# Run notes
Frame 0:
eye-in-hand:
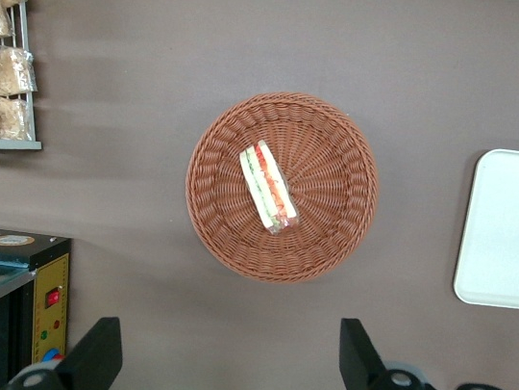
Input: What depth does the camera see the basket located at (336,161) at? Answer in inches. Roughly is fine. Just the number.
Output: 24
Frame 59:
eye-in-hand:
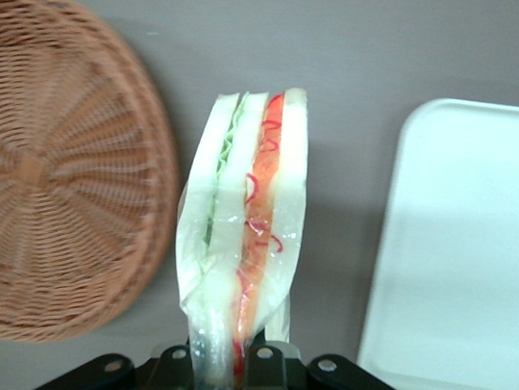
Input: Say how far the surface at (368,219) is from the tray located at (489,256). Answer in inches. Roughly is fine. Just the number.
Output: 4
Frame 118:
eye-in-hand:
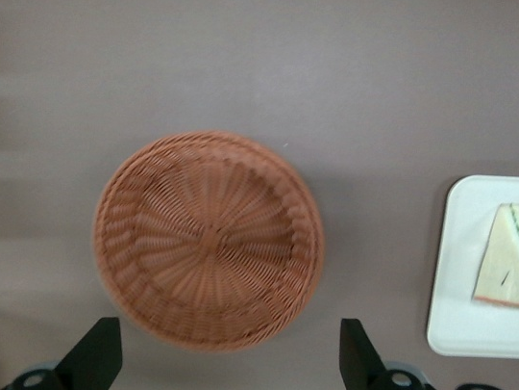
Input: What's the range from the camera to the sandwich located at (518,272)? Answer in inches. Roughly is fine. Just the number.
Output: 20
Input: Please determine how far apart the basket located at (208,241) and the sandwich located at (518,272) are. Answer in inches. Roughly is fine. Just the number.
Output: 17
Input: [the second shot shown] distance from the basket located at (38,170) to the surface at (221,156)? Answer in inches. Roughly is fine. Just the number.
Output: 10
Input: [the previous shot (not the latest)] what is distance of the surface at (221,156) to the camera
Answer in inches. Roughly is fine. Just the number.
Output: 6
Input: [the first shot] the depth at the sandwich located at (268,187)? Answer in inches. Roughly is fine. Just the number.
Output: 21
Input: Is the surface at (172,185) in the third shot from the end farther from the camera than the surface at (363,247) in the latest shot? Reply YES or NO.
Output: YES
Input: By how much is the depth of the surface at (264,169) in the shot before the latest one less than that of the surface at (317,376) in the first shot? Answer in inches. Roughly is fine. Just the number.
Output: 20
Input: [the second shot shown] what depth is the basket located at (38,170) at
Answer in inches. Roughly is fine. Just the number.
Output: 14
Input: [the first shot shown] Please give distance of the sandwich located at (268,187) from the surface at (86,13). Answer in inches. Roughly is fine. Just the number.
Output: 16
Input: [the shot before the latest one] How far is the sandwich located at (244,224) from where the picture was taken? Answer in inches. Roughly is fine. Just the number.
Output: 5
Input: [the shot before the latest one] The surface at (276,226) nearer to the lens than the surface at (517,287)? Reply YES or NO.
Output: YES
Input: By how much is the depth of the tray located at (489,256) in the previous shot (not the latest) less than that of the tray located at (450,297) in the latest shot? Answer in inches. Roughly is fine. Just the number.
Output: 8
